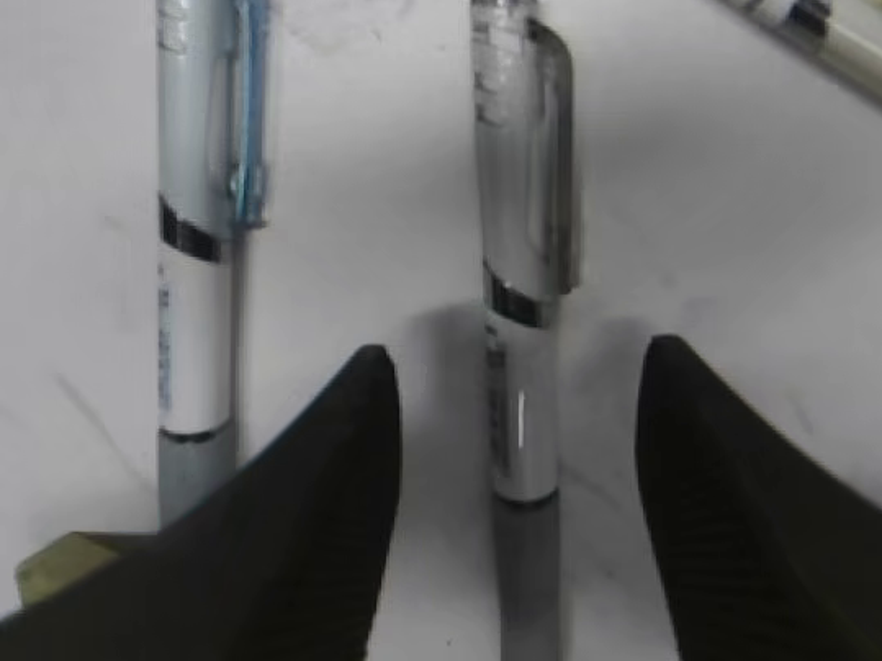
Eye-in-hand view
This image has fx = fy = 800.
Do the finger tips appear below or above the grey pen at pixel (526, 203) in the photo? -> The finger tips appear below the grey pen at pixel (526, 203) in the photo.
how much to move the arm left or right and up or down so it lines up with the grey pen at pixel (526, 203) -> Jog 0.1 centimetres to the right and 2.7 centimetres up.
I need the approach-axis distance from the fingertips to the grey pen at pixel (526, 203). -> Around 1.5 centimetres forward.
